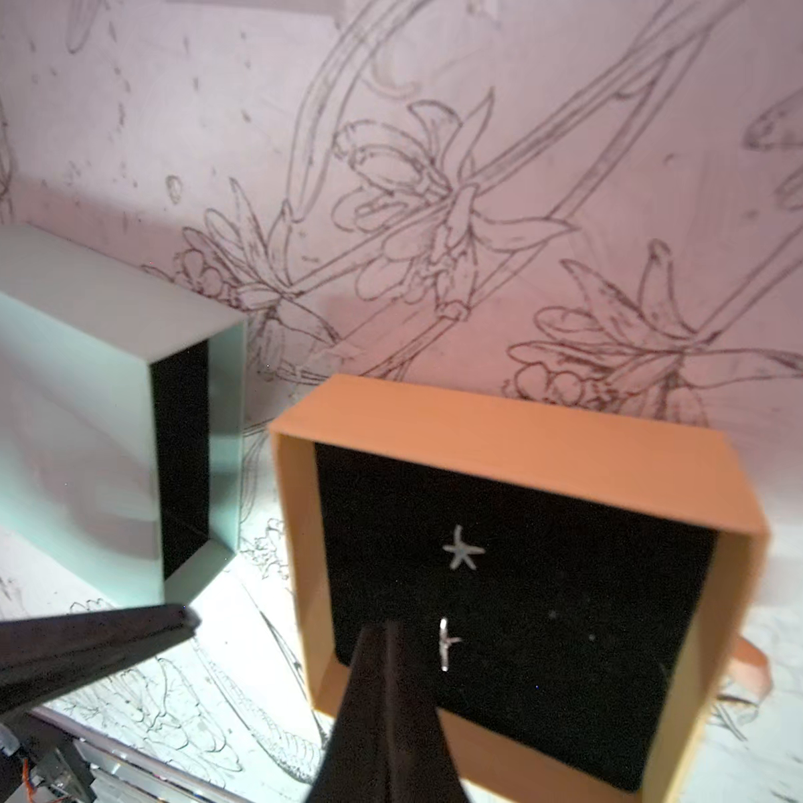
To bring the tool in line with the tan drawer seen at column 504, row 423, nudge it right.
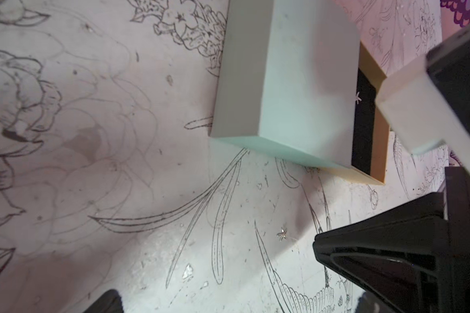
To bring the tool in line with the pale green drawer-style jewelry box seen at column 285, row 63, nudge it right.
